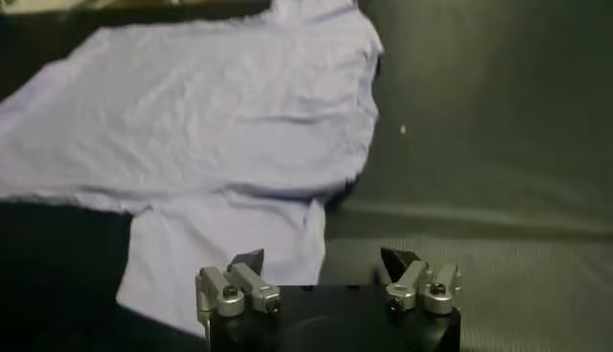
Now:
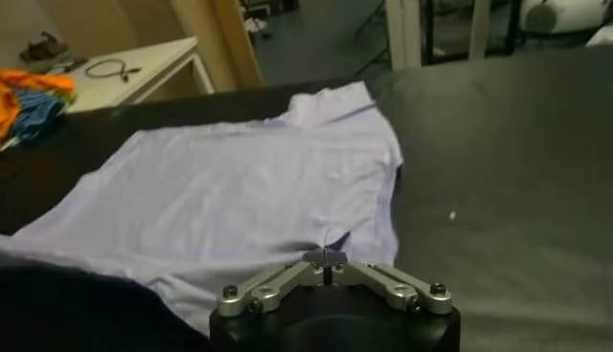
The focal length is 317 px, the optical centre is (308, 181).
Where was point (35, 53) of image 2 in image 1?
out of view
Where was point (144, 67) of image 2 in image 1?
out of view
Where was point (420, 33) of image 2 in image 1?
out of view
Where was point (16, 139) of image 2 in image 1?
out of view
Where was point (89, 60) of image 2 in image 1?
out of view
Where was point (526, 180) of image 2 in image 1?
[489, 110]
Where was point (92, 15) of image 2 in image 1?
out of view
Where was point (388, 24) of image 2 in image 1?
out of view
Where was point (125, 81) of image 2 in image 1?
out of view
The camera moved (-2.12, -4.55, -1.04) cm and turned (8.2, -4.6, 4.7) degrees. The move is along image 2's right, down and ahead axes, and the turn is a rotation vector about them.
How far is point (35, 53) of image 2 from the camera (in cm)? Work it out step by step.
Match in image 1: out of view, so can't triangulate
Estimated depth ≈ 299.5 cm
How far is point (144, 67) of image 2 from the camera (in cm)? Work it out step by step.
Match in image 1: out of view, so can't triangulate
Estimated depth ≈ 111.9 cm
